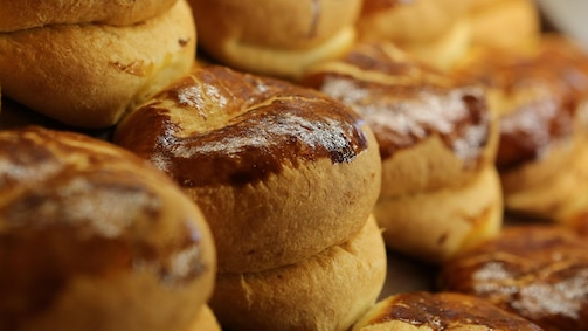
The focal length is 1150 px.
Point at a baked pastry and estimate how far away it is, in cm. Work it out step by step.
Position in the image: (272, 199)
Opposite edges: (198, 70), (345, 328)
Size in the image = √((345 − 198)² + (328 − 70)²) = 297 px
Physical size ≈ 10.8 cm
Depth = focal length × physical size / size in the image = 1150 × 10.8 / 297 = 41.8 cm
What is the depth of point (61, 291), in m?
0.324
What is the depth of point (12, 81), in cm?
42.7
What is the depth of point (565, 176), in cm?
62.9
